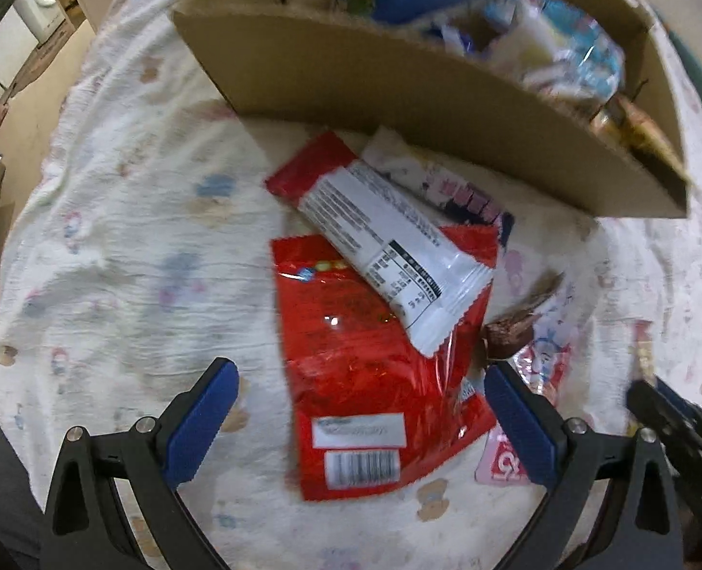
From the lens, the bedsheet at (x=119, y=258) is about 4.6 in away.
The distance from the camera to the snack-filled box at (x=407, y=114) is 4.6 in.
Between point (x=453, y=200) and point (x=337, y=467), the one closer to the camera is point (x=337, y=467).
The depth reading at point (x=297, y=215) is 5.2 in.
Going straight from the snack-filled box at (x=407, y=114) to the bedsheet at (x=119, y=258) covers 6.1 in.
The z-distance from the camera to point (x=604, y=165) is 3.6 in.
